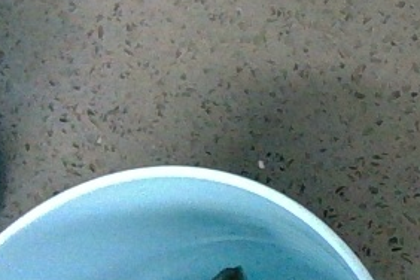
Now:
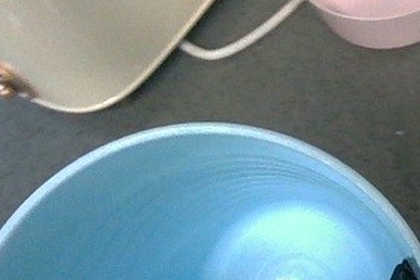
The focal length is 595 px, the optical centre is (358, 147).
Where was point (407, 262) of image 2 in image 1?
on the gripper
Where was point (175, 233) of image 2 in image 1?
moved
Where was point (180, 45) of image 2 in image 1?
out of view
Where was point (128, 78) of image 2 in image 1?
out of view
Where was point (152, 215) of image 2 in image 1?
moved
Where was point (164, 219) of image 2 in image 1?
moved
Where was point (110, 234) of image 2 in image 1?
moved
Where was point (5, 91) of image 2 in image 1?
out of view
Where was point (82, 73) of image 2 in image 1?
out of view
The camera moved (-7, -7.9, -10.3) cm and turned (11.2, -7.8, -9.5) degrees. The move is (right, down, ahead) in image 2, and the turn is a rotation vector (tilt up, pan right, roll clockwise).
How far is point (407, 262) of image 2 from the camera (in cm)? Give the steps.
In image 1: it moves with the camera, so can't triangulate
Estimated depth ≈ 9.6 cm
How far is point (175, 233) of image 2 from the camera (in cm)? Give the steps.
In image 1: it moved, so can't triangulate
Estimated depth ≈ 13.8 cm
